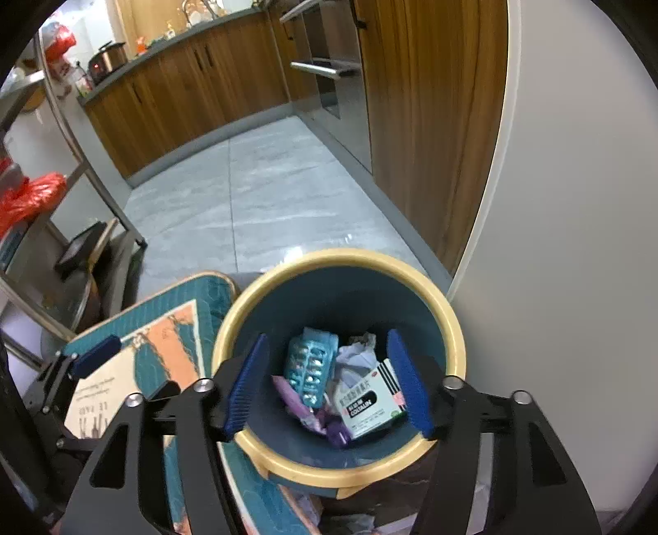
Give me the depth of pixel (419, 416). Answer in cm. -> Around 7cm.
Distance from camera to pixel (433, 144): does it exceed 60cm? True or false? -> False
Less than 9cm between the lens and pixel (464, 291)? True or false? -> False
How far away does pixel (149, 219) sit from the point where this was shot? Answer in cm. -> 96cm, roughly.
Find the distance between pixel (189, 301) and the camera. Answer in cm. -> Pixel (189, 301) sits about 33cm away.
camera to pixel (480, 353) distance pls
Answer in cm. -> It's about 23cm away.
